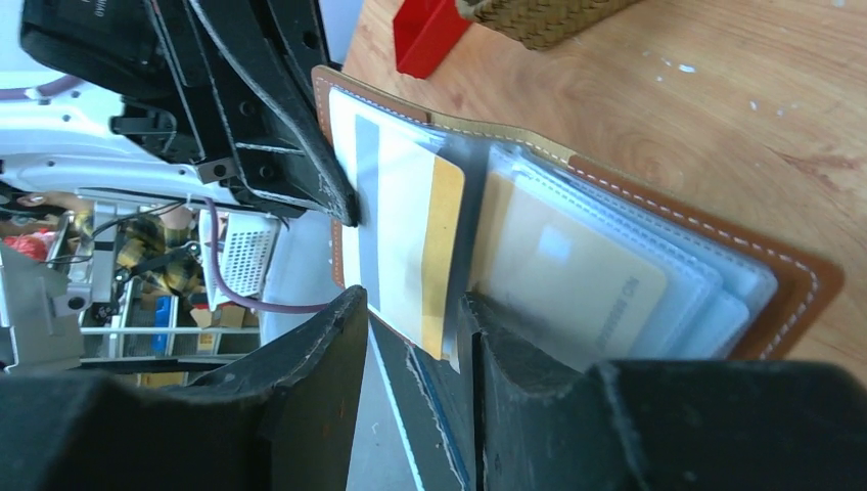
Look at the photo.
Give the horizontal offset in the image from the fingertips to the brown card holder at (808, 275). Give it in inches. 2.9 inches right.
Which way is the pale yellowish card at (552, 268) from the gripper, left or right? Right.
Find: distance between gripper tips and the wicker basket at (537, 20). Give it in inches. 7.5 inches.
